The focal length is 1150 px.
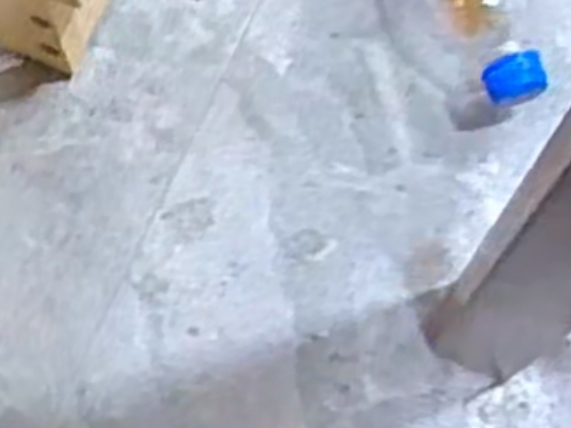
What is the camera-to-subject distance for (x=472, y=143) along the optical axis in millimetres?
602

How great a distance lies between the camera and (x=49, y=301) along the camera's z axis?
579mm

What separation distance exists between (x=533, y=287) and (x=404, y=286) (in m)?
0.16

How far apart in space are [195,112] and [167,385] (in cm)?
14.4

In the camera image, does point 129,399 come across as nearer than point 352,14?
Yes

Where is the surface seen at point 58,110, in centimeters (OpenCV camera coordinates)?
(-12.2, -5.6, 61.0)

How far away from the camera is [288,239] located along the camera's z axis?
0.59 meters

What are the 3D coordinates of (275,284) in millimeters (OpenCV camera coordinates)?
(-5, 35, 585)

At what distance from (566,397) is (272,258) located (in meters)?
0.16

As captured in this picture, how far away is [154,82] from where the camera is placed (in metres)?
0.61

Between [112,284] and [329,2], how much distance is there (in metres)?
0.20

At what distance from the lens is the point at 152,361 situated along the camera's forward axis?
0.57 m

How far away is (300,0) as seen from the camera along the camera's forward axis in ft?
2.08

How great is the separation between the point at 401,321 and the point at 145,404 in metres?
0.13

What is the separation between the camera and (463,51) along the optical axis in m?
0.61

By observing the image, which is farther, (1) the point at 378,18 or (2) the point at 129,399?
(1) the point at 378,18

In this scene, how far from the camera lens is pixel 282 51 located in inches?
24.59

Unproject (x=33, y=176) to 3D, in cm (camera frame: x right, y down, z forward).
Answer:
(-13.3, -2.0, 60.1)

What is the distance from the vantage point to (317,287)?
1.914ft

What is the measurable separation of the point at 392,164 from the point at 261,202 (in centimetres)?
7.1
